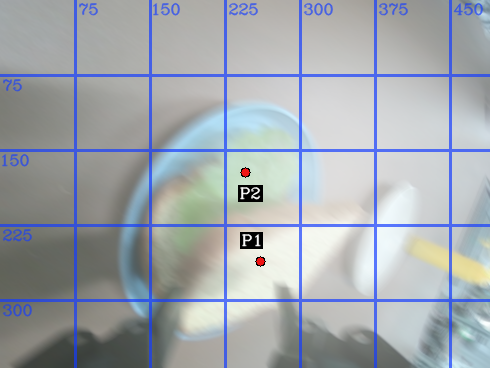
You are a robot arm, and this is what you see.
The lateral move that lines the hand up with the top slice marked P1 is 0.02 meters right.
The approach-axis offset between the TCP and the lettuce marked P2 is 0.06 meters.
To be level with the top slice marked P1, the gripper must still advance 0.02 meters.
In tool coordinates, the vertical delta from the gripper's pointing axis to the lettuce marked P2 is 0.07 meters up.
